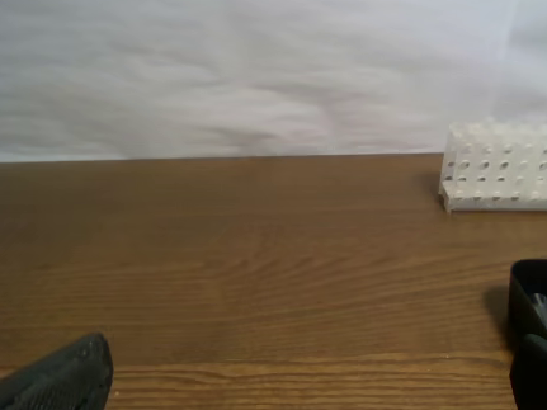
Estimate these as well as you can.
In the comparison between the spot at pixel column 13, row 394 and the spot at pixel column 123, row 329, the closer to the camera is the spot at pixel column 13, row 394.
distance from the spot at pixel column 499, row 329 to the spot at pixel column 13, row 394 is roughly 337mm
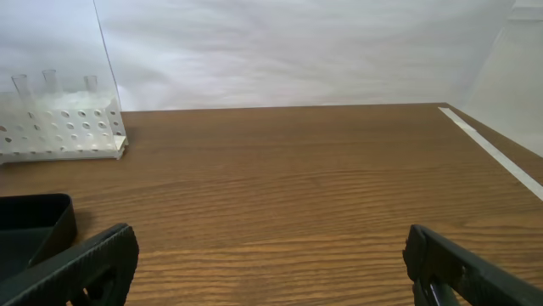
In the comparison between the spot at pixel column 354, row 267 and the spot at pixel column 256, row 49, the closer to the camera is the spot at pixel column 354, row 267.
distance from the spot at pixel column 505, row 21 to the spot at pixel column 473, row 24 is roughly 78mm
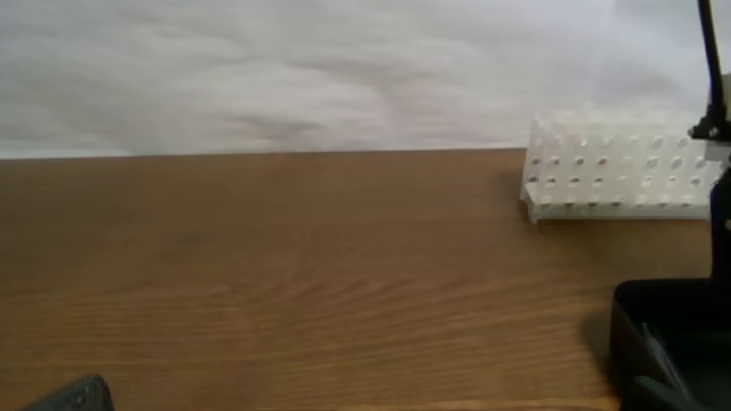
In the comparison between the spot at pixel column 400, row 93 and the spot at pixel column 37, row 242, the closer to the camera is the spot at pixel column 37, row 242.
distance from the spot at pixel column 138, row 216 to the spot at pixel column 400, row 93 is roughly 317mm
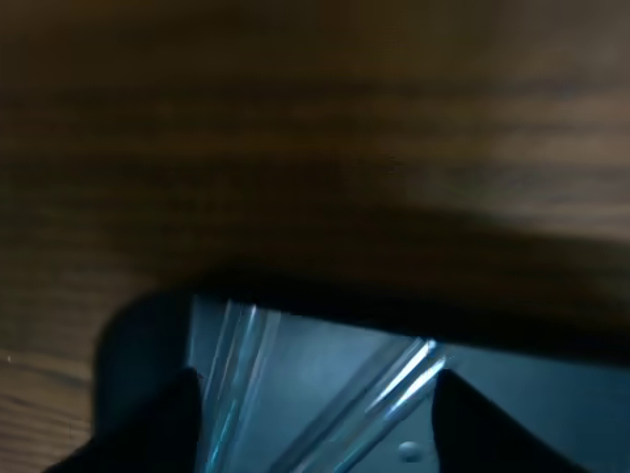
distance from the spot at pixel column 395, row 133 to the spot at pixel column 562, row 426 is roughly 114mm
